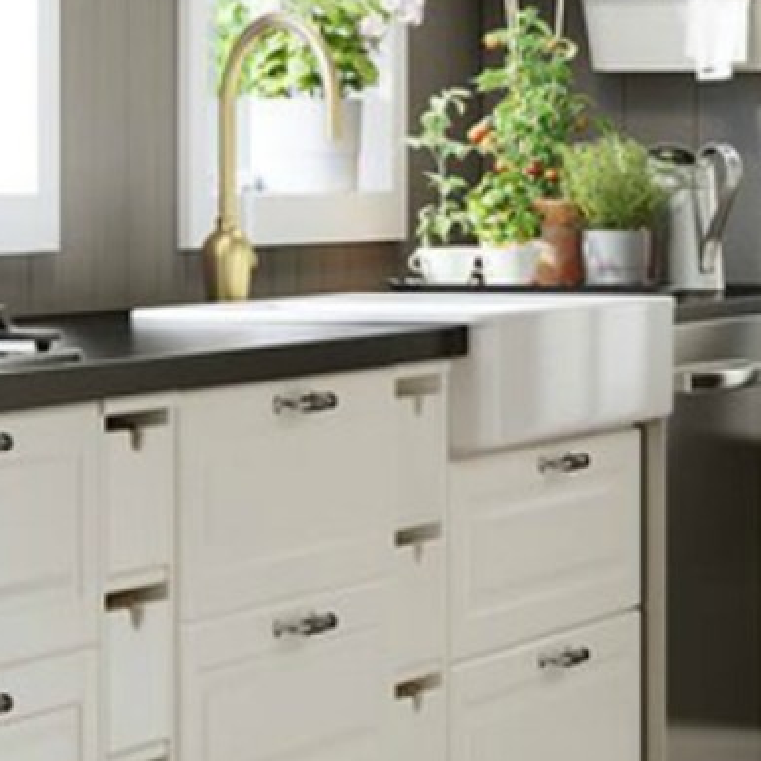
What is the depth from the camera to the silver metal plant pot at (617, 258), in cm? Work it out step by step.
Edges: (581, 256), (653, 256)
True size parallel to the image plane ~ 11.4 cm
Apparent size = 653 - 581 = 72 px
Focal length ~ 3820 px
Distance = focal length * true size / apparent size = 3820 * 11.4 / 72 = 604.8 cm
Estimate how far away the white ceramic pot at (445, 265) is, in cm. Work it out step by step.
Edges: (408, 267), (481, 264)
True size parallel to the image plane ~ 11.5 cm
Apparent size = sqrt((481 - 408)**2 + (267 - 264)**2) = 73 px
Distance = focal length * true size / apparent size = 3820 * 11.5 / 73 = 601.8 cm
